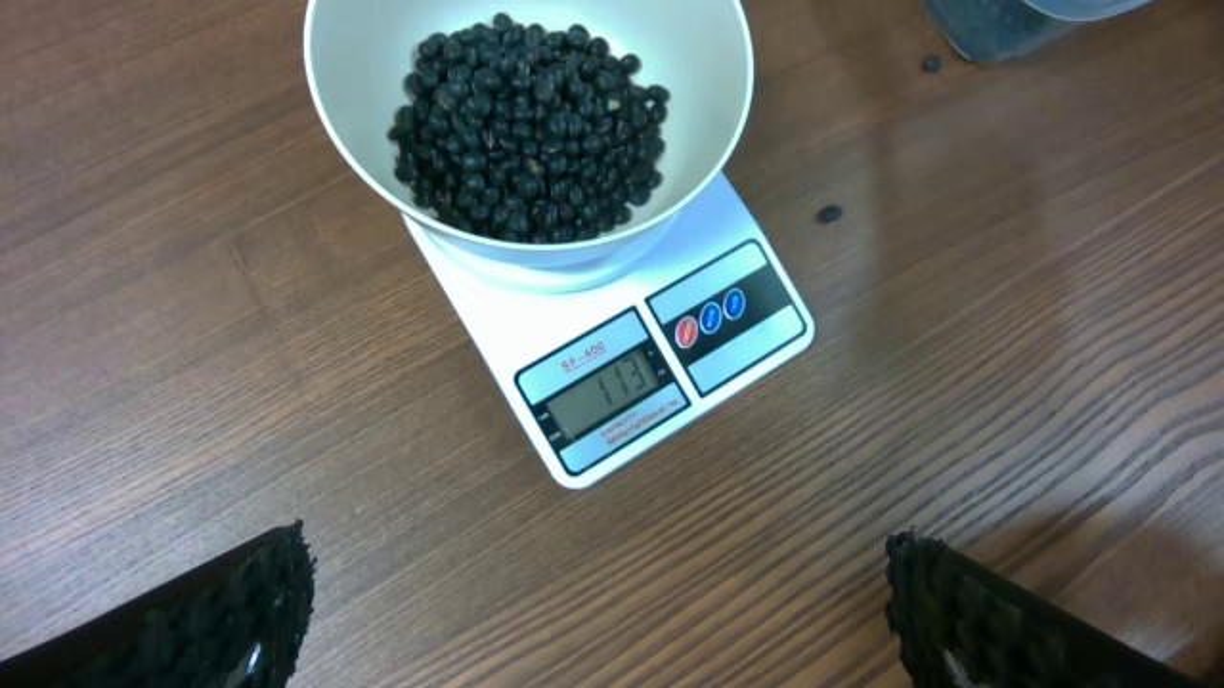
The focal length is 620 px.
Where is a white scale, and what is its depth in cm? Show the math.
Position in the image: (618, 356)
Opposite edges: (487, 358), (747, 208)
Size in pixels = √((747 − 487)² + (358 − 208)²) = 300 px
Actual size ≈ 15.0 cm
Distance from the camera = focal length × actual size ÷ size in pixels = 620 × 15.0 ÷ 300 = 31.0 cm
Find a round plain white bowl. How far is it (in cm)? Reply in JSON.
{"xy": [685, 35], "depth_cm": 27.8}
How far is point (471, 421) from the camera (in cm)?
30.1
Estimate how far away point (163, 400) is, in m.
0.285
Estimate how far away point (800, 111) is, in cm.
36.1
